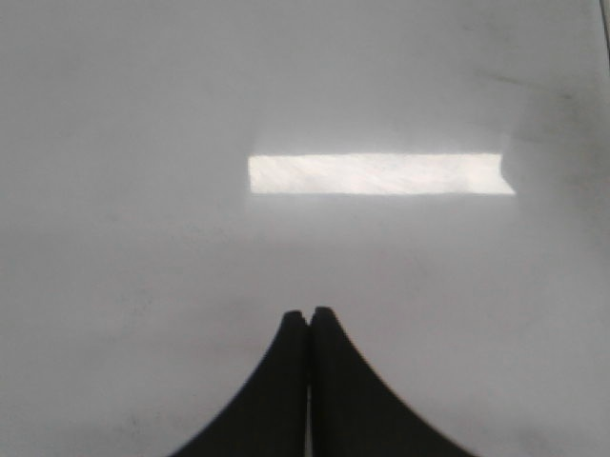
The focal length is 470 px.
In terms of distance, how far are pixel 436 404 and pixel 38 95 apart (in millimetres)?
206

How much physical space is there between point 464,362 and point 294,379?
0.095 metres

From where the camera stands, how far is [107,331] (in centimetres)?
16.8

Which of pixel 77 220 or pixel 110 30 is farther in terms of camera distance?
pixel 110 30

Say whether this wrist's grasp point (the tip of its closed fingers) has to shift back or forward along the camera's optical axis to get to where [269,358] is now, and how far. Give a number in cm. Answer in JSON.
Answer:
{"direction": "back", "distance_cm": 2.8}

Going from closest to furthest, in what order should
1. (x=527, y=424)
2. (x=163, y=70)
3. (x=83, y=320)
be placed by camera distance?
(x=527, y=424)
(x=83, y=320)
(x=163, y=70)

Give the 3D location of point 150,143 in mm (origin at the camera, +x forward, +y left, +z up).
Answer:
(193, 66, 31)

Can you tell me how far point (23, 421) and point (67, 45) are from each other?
161mm

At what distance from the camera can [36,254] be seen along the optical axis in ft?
0.594

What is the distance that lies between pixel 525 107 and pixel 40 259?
0.198 m

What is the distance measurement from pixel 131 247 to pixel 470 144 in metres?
0.137

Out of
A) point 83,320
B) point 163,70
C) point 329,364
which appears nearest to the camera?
point 329,364

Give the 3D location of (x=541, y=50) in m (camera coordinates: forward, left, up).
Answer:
(0.195, -0.096, 0.069)

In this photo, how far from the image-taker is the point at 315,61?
0.201 meters

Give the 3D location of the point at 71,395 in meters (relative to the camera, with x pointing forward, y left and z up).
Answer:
(0.161, 0.081, -0.061)

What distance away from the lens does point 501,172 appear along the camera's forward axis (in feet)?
0.587

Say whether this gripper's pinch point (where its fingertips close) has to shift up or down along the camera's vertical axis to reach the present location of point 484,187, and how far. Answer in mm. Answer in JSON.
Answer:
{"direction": "up", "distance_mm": 44}

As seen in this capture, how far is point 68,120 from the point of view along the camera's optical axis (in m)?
0.203

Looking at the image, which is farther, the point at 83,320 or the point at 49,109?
the point at 49,109

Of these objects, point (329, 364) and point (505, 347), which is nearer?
point (329, 364)

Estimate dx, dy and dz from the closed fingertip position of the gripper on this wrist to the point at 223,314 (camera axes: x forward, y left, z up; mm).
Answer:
(50, 31, -3)

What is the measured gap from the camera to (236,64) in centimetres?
20.4

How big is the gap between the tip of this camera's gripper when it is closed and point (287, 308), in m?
0.050

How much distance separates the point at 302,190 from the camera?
0.597 feet

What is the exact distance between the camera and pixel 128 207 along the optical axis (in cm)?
18.4

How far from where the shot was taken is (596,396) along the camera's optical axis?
0.151m
